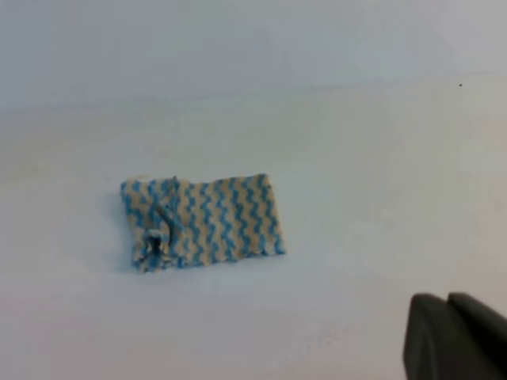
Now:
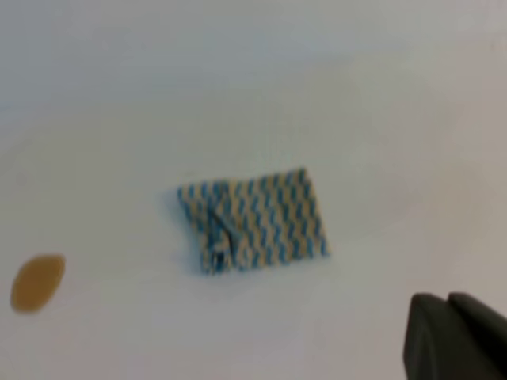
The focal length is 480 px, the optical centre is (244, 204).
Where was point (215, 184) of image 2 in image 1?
[165, 181]
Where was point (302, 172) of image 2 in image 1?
[262, 176]
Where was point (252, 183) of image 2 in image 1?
[206, 184]
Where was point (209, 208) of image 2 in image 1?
[154, 203]
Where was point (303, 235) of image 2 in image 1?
[256, 232]
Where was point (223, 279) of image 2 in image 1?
[158, 275]
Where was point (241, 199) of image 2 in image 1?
[191, 198]
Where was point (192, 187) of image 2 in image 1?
[138, 182]
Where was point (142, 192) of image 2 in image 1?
[80, 188]
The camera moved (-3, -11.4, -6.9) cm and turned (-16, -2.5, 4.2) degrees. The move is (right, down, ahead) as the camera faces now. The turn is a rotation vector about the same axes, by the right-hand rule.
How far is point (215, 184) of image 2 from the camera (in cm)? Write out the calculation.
In image 1: (165, 181)
Lens distortion: small
With the camera's turn undone = (165, 181) rotated by (16, 2.5, -4.2) degrees = (176, 47)
Disparity in y = 47 - 184 = -137 px
Pixels from centre = 47 - 204 = -157 px
Depth = (focal length * move down - pixels from centre * move ahead) / disparity = (480 * (-11.4) - (-157) * (-6.9)) / (-137) = (-5472 - 1083.3) / (-137) = -6555.3 / (-137) = 47.8 cm
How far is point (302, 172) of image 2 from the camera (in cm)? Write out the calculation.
In image 1: (262, 176)
Lens distortion: small
With the camera's turn undone = (262, 176) rotated by (16, 2.5, -4.2) degrees = (277, 33)
Disparity in y = 33 - 172 = -139 px
Pixels from centre = 33 - 204 = -171 px
Depth = (focal length * move down - pixels from centre * move ahead) / disparity = (480 * (-11.4) - (-171) * (-6.9)) / (-139) = (-5472 - 1179.9) / (-139) = -6651.9 / (-139) = 47.9 cm
